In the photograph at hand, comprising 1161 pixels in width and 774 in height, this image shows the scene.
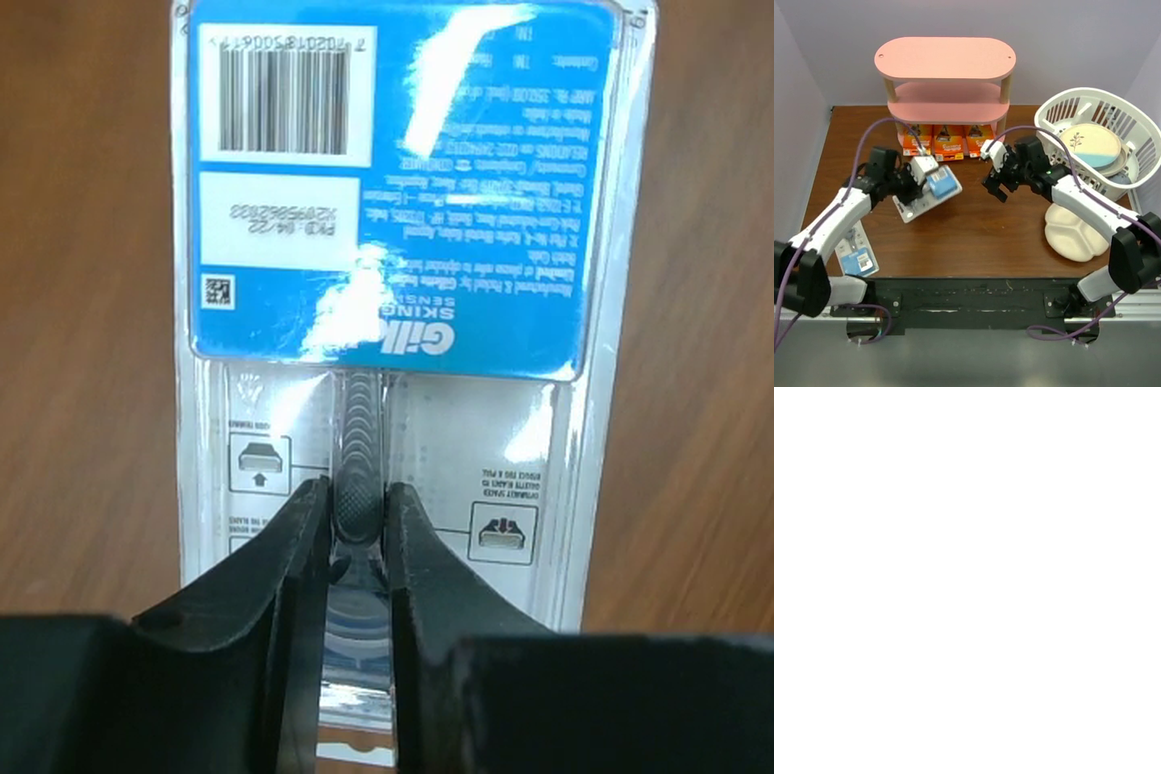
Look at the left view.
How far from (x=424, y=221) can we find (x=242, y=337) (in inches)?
1.85

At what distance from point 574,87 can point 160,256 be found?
0.506 feet

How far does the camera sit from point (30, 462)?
0.23m

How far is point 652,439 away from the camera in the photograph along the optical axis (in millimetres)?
221

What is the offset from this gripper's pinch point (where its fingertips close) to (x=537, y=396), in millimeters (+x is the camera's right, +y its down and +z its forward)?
(43, -23, 4)

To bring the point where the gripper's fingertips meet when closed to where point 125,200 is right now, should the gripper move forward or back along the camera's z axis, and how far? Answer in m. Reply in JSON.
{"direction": "forward", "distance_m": 0.071}

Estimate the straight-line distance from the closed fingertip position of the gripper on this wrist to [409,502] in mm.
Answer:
24

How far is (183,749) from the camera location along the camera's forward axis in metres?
0.05

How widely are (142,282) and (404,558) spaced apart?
0.547 feet

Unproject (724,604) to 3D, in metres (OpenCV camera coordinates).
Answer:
(0.124, 0.080, 0.227)

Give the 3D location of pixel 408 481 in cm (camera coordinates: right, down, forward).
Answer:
(0.5, 2.4, 15.8)

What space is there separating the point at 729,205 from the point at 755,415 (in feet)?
0.24

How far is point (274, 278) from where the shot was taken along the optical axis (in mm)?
138

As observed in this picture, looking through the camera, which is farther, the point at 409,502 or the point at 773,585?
the point at 773,585

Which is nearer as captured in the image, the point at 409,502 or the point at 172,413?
the point at 409,502

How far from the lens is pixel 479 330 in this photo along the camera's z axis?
0.430 feet

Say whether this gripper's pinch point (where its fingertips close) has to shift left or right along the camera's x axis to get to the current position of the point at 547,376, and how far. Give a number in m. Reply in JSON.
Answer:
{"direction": "right", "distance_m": 0.040}

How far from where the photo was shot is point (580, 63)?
11.8 centimetres

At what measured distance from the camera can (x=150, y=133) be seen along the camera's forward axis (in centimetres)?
21.6

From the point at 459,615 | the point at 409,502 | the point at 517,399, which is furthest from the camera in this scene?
the point at 517,399

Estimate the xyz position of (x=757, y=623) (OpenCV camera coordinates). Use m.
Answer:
(0.136, 0.087, 0.227)

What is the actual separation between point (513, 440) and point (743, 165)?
138 mm

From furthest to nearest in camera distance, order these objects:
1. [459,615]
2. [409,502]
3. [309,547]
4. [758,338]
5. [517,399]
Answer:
1. [758,338]
2. [517,399]
3. [409,502]
4. [309,547]
5. [459,615]

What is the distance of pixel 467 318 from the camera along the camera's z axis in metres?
0.13

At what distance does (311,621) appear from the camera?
10.0 cm

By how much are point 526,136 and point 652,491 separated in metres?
0.15

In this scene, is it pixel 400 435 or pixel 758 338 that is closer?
pixel 400 435
